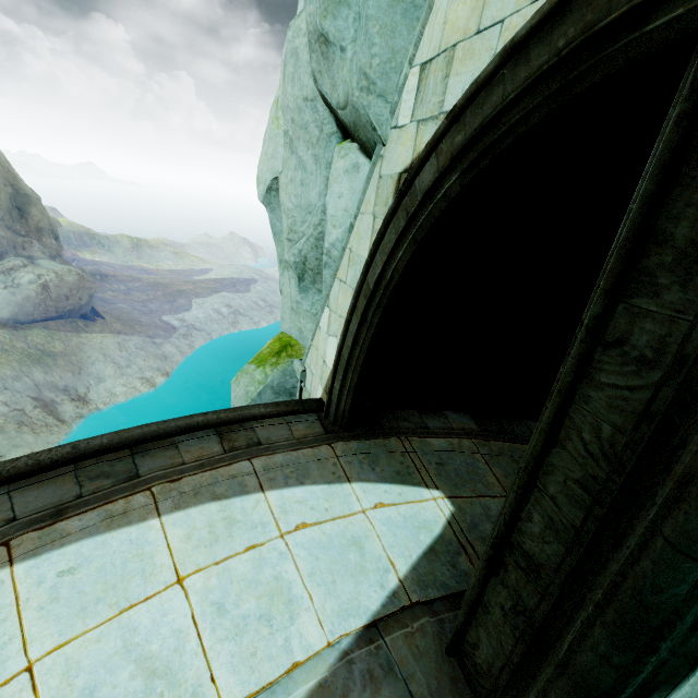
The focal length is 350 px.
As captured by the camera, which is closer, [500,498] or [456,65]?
[456,65]

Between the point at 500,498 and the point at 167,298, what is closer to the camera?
the point at 500,498

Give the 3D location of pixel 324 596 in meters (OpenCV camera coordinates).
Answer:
(-0.19, 1.91, 2.70)

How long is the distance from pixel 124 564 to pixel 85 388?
105 feet

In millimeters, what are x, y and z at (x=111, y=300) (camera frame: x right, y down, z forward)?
(-27018, -5528, 39750)

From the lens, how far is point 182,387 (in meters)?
33.5

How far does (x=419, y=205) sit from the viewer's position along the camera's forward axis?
9.44 ft

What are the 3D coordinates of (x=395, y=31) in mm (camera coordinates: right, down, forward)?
(393, -2695, 2959)

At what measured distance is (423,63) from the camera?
2824 millimetres

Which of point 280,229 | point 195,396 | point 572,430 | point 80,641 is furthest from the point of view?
point 195,396

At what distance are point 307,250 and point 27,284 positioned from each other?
3317 cm

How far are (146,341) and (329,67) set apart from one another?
37871 millimetres

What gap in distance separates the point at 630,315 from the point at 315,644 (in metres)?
2.74

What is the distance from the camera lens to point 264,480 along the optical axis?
369 cm

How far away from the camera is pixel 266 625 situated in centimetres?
246

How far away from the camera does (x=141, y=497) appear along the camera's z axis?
3266 millimetres

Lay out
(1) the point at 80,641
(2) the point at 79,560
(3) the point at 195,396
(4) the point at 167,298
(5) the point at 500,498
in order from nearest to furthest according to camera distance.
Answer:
(1) the point at 80,641 → (2) the point at 79,560 → (5) the point at 500,498 → (3) the point at 195,396 → (4) the point at 167,298

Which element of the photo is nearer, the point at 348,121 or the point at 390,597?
the point at 390,597

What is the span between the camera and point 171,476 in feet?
11.7

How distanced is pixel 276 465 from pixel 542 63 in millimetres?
3945

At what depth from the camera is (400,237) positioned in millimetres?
3158

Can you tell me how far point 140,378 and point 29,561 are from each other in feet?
109

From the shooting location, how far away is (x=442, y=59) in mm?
2619
